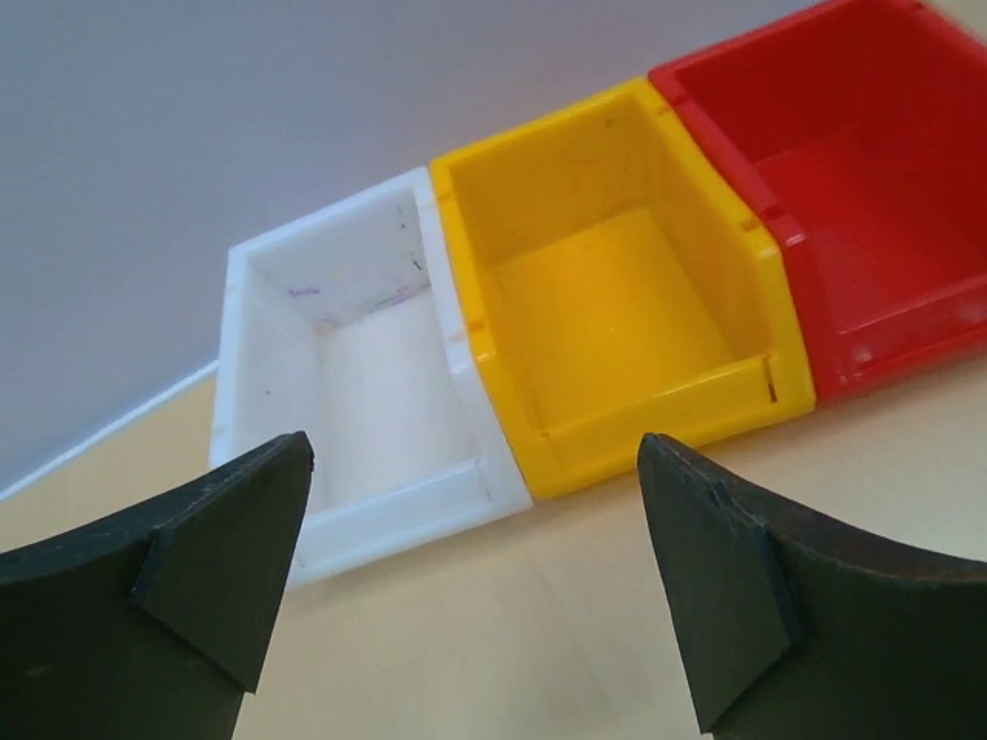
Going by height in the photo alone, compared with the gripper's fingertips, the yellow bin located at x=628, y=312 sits higher.
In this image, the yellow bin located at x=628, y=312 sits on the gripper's right.
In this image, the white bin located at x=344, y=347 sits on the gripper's left.
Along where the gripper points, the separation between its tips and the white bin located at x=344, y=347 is 17 cm.
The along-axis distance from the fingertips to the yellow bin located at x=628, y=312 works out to 15 cm.
